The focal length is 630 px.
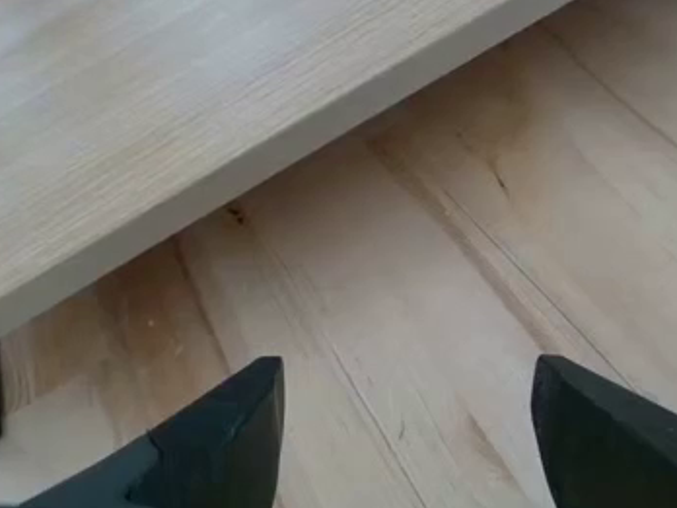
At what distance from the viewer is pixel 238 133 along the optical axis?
188 millimetres

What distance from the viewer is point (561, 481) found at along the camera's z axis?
9.2 cm

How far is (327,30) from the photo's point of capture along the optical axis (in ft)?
0.68

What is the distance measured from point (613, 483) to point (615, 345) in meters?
0.09

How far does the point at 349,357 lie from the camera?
0.597 ft

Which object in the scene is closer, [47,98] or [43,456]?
[43,456]

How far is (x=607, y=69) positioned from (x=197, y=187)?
14.7 centimetres

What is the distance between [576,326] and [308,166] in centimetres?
11.6

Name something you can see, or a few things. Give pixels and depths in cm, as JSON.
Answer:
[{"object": "shelf", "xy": [211, 98], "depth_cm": 20.3}]

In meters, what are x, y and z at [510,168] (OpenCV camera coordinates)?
(0.056, -0.028, 0.206)

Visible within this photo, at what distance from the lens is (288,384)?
0.18 metres

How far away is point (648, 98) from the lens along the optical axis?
20.5cm

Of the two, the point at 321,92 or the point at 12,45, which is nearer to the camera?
the point at 321,92

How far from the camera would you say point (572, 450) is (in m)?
0.09

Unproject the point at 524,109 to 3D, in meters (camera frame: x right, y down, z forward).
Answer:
(0.065, -0.050, 0.220)

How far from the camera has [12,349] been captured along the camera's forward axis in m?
0.23

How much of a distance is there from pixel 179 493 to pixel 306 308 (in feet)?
0.45

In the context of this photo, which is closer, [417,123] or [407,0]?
[407,0]
